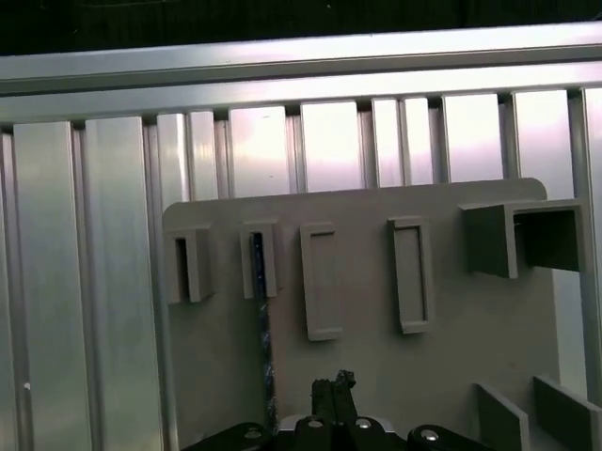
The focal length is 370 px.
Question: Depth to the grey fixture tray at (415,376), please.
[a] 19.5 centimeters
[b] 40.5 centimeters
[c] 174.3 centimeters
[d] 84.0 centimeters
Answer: [a] 19.5 centimeters

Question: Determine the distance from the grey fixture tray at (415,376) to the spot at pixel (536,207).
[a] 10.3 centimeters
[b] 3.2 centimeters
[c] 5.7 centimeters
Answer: [a] 10.3 centimeters

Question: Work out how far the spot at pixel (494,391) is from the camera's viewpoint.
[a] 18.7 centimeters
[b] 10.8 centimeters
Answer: [a] 18.7 centimeters

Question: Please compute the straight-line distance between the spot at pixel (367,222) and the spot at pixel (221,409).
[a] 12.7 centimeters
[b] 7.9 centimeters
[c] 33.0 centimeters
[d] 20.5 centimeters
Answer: [a] 12.7 centimeters

